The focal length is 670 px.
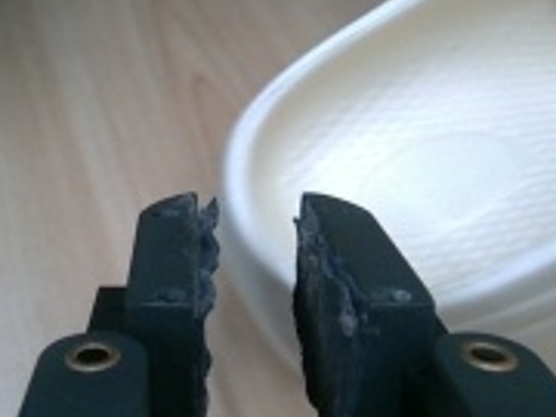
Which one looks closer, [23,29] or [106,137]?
[106,137]

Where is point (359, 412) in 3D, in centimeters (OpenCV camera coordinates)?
(0.9, 2.3, 7.9)

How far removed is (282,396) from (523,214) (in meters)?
0.08

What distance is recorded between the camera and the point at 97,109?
8.88 inches

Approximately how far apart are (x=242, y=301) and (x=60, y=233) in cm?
6.3

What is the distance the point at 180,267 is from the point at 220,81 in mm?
151

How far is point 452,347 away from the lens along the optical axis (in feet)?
0.25

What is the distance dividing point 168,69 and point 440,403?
0.604ft

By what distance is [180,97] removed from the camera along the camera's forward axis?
0.23 meters

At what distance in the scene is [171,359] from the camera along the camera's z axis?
7.7 centimetres

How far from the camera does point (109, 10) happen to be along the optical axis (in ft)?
0.83

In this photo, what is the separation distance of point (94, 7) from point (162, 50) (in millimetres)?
41

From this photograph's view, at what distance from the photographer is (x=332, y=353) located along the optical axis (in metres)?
0.09

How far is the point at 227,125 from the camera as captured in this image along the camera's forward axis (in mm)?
217

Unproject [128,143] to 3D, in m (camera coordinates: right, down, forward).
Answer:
(-0.049, -0.021, 0.216)

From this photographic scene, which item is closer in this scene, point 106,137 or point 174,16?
point 106,137

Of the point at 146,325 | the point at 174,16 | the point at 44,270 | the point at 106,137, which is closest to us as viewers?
the point at 146,325

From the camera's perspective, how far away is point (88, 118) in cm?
22.4

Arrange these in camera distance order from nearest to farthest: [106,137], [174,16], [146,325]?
[146,325]
[106,137]
[174,16]

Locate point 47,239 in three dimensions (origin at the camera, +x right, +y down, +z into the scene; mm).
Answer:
(-70, 9, 198)

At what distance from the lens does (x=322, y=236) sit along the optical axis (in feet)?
0.31

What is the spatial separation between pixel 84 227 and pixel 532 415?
157mm

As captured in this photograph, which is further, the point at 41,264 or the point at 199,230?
the point at 41,264
